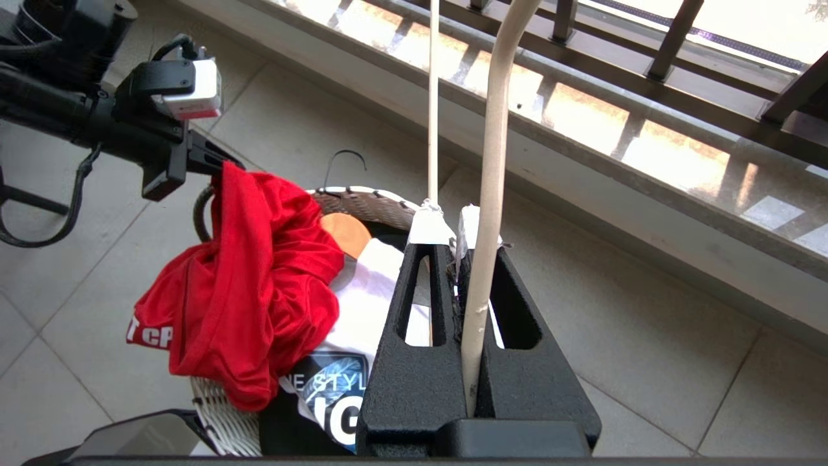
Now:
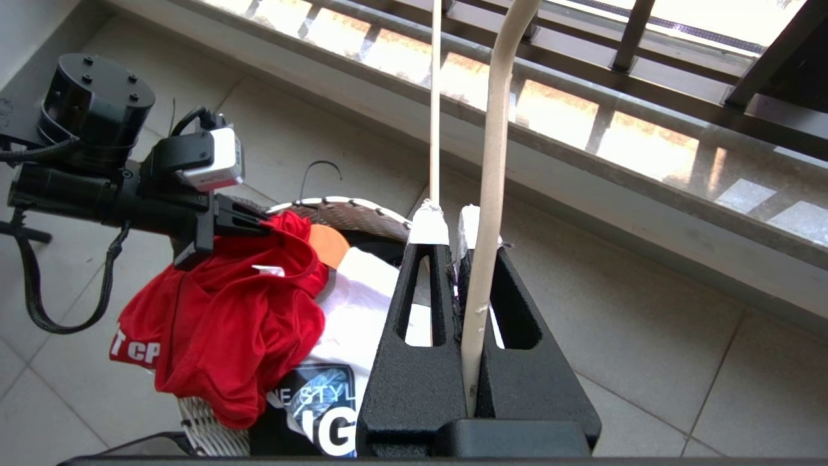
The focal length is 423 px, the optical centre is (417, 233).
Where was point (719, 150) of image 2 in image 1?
[750, 165]
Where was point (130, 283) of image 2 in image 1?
[144, 262]
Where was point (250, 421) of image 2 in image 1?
[261, 404]
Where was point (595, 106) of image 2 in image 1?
[626, 113]
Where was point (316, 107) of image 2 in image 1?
[339, 97]
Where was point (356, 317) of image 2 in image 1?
[372, 308]
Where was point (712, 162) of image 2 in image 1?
[742, 177]
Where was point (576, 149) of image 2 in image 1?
[603, 155]
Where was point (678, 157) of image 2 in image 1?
[707, 170]
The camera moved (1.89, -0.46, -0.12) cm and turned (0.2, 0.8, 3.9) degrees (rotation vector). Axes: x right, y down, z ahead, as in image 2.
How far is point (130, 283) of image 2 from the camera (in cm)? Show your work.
Same point in image 1: (144, 262)
Lens distortion: small
Without the rotation = (144, 262) rotated by (-0.2, -0.8, -3.9) degrees = (138, 283)
Disparity in x = 138 - 130 = 8 px, too small to triangulate
Depth by eye ≈ 96.0 cm
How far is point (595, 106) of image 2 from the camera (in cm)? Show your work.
Same point in image 1: (626, 113)
Lens distortion: small
Without the rotation = (626, 113) rotated by (-0.2, -0.8, -3.9) degrees = (610, 102)
Disparity in x = 610 - 595 = 15 px
Pixels from centre = 610 - 417 = 193 px
Depth = (focal length * move right - pixels from centre * move ahead) / disparity = (423 * 1.89 - 193 * (-0.12)) / 15 = (799.47 - (-23.16)) / 15 = 822.63 / 15 = 54.8 cm
